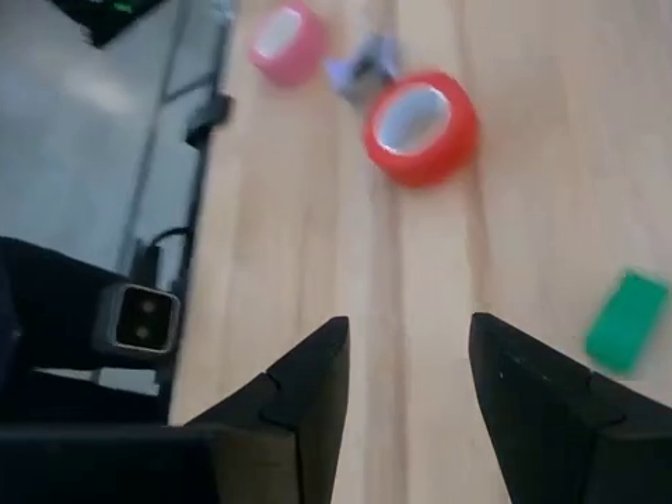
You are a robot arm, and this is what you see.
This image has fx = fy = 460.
**Question:** Out of the red tape roll at column 423, row 128 and the small green block at column 632, row 312, which is the smaller object in actual size?
**Answer:** small green block

**Question:** If the red tape roll at column 423, row 128 stays put, does the small green block at column 632, row 312 need a nudge closer to the camera or farther from the camera to meet it?
**Answer:** farther

**Question:** can you tell me if the red tape roll at column 423, row 128 is down or up from the pink roll at column 289, row 37 in the picture?
**Answer:** down

**Question:** State whether the red tape roll at column 423, row 128 lies to the right or left of the small green block at column 632, row 312 as seen in the image.
**Answer:** left

